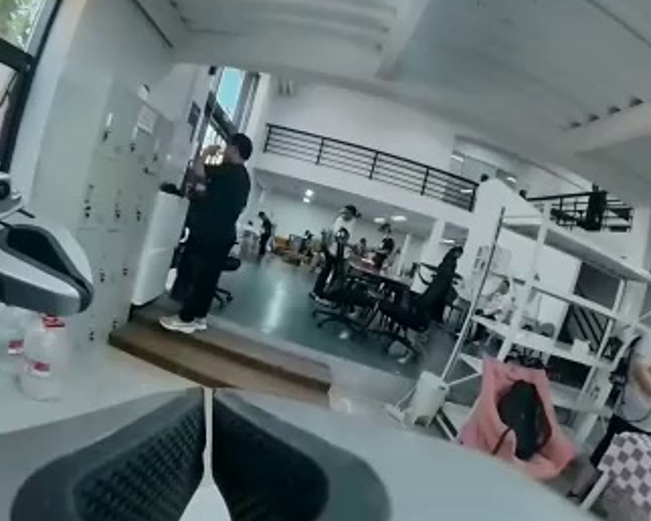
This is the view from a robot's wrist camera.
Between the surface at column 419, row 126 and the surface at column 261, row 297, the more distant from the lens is the surface at column 419, row 126.
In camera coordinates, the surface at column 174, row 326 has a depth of two hundred fifty-two centimetres.
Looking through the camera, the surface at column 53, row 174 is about one hundred twenty-seven centimetres away.
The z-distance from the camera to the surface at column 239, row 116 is five hundred twelve centimetres.
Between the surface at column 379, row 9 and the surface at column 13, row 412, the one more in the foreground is the surface at column 13, row 412.
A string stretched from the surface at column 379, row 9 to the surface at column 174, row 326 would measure three hundred fourteen centimetres.
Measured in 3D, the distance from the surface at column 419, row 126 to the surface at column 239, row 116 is three hundred fifty-two centimetres.
